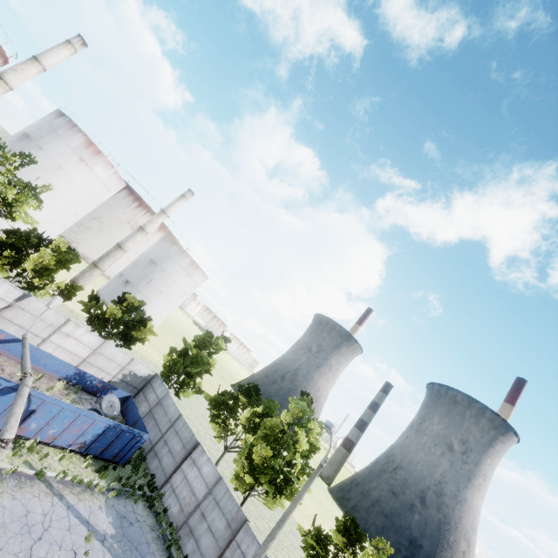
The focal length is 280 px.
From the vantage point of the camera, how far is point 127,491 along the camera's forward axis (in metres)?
16.0

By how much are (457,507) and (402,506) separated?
12869mm

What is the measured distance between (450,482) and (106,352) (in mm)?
84539

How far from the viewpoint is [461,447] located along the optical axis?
7188cm

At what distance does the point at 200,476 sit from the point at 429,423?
270 ft

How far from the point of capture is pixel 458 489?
2655 inches

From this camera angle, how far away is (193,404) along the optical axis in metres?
43.0

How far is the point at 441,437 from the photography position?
2933 inches

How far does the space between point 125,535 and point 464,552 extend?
84.2 m

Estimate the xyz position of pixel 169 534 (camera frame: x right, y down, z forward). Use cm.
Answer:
(-613, 1429, 1563)

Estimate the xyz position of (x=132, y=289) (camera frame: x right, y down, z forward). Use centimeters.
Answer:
(-2753, 204, 5228)

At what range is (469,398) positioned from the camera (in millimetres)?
76438

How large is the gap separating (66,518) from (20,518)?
198 cm

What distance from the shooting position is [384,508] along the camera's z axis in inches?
2598

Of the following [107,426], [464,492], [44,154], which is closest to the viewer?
[107,426]

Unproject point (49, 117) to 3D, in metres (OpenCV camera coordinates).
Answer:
(-32.37, -22.79, 39.31)

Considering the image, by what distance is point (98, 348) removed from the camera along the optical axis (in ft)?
68.9

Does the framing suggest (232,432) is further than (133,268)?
No

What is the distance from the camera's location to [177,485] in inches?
706

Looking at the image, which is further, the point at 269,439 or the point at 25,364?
the point at 269,439

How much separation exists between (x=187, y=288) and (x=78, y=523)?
4745cm

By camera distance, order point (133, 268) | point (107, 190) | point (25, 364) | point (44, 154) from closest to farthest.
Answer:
point (25, 364)
point (44, 154)
point (107, 190)
point (133, 268)

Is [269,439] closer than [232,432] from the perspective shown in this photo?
Yes
